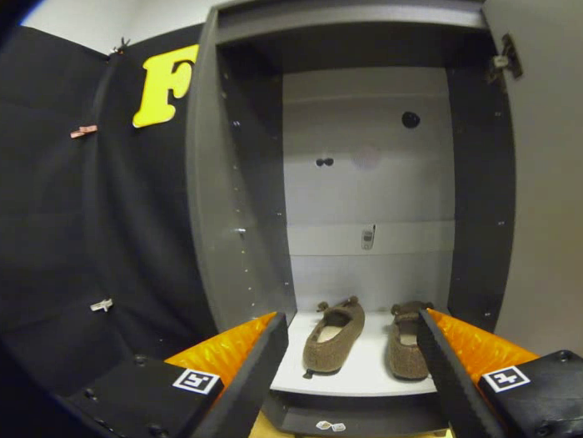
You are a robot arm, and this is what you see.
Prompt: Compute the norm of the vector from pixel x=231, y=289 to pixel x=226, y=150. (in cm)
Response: 21.8 cm

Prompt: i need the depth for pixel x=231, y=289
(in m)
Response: 0.367 m

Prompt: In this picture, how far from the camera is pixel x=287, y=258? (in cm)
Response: 57.1 cm

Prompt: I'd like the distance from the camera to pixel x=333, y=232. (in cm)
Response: 55.2 cm

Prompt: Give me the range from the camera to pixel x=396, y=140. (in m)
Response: 0.479 m

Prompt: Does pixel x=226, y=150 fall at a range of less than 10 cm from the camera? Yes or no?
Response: no

